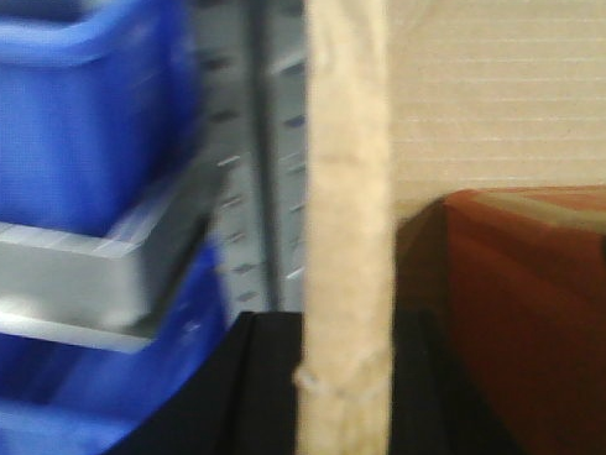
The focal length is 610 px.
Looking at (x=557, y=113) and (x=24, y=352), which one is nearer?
(x=557, y=113)

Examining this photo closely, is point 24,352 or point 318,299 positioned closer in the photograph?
point 318,299

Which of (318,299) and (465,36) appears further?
(465,36)

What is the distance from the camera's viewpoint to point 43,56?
0.361 metres

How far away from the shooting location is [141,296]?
47.5cm

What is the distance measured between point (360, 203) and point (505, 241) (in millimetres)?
116

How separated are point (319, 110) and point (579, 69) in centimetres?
21.6

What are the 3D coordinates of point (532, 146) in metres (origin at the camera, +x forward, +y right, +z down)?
(0.254, 0.097, -0.034)

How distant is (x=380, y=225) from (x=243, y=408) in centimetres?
3.4

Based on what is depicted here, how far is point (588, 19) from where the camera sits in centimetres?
24.2

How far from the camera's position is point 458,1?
9.47 inches

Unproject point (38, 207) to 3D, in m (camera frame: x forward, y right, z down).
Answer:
(0.443, -0.187, -0.015)

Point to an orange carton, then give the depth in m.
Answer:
[537, 327], 0.156 m

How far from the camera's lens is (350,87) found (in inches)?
2.77

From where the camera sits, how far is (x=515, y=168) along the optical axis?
0.254 meters

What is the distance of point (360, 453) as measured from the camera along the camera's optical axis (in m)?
0.069

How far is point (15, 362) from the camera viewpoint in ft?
3.230

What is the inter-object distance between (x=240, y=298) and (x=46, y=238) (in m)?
0.246
